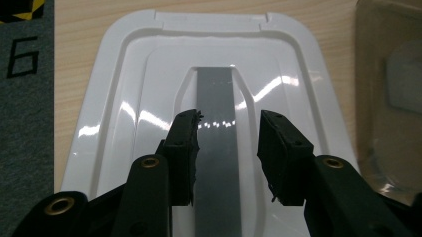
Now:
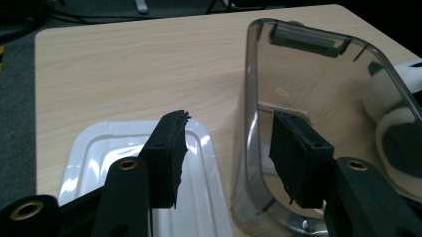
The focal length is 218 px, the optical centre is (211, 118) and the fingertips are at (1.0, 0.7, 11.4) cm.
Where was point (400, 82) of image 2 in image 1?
out of view
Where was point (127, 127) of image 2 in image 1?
[183, 21]
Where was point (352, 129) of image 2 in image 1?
out of view
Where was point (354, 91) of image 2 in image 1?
out of view
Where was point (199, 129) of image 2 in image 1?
[299, 32]
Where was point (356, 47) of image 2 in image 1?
out of view
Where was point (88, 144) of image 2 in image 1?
[125, 41]
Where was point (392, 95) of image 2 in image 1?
out of view
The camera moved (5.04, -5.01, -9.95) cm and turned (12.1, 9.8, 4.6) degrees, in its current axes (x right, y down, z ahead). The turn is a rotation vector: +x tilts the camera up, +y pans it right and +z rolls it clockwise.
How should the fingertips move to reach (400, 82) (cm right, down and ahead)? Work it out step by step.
Same point in image 1: out of view, so can't triangulate
Estimated depth ≈ 22.5 cm
Right of the camera ≈ 19.8 cm
Down from the camera ≈ -3.7 cm
From the fingertips = (right, down, depth) - fingertips = (19.8, -3.7, 22.5) - (1.0, 0.7, 11.4) = (18.8, -4.4, 11.1) cm
Would the fingertips close on that exact spot? no
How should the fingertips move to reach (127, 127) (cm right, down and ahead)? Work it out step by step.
Same point in image 1: (183, 21)
Lens distortion: small
With the camera's turn undone = (183, 21) rotated by (-12.1, -9.8, -4.6) degrees = (141, 73)
Parallax in y = 73 - 127 = -54 px
Pixels from centre = 73 - 118 = -45 px
Depth = (focal length · move down - pixels from centre · move ahead) / parallax = (218 · (-5.01) - (-45) · (-9.95)) / (-54) = (-1092.18 - 447.75) / (-54) = -1539.93 / (-54) = 28.5 cm
Right of the camera = (x - centre x) · depth / focal length = (127 - 211) · 28.5 / 218 = -11.0 cm
Down from the camera = (y - centre y) · depth / focal length = (127 - 118) · 28.5 / 218 = 1.2 cm
From the fingertips = (right, down, depth) - fingertips = (-11.0, 1.2, 28.5) - (1.0, 0.7, 11.4) = (-12.0, 0.5, 17.1) cm
Would the fingertips close on that exact spot? no
